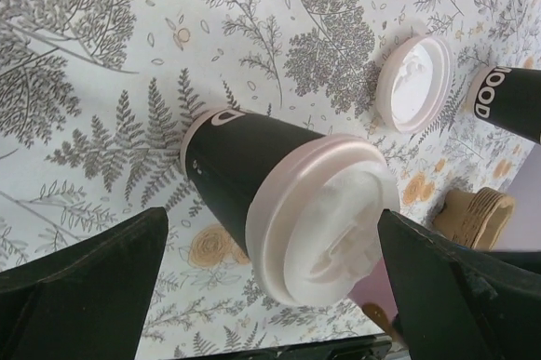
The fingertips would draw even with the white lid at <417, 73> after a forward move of 213 mm.
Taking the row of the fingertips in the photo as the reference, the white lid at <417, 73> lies above it.
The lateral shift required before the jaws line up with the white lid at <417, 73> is 134 mm to the right.
